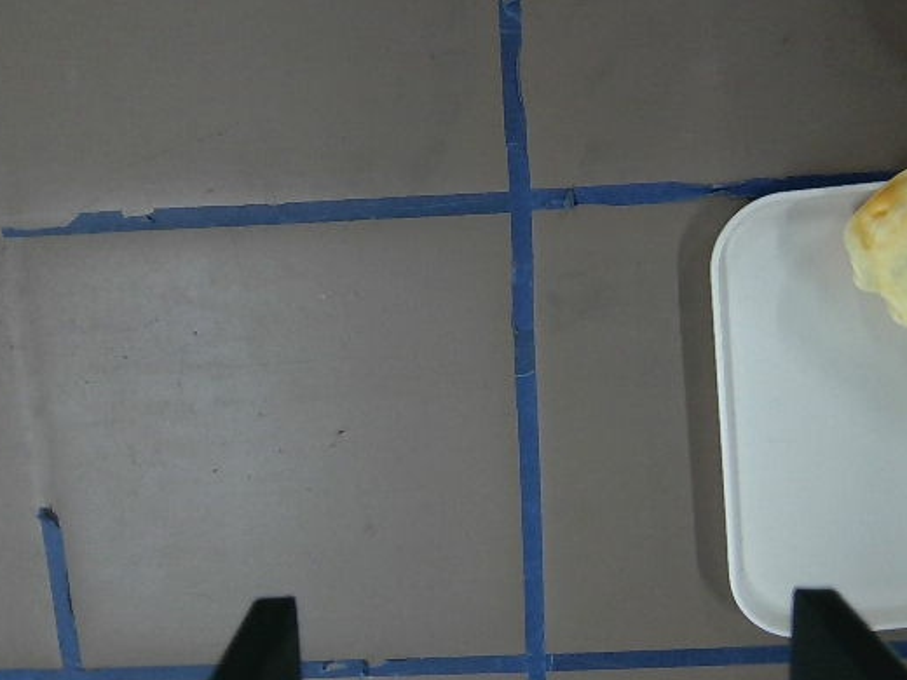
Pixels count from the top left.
(1) what sideways move puts the gripper in line with the plate located at (881, 469) (centimetres)?
Solution: right by 18.6 cm
(2) How far is the plate located at (881, 469) beyond where the jaws currently end, along the gripper axis (centimetres)?
Solution: 23.5 cm
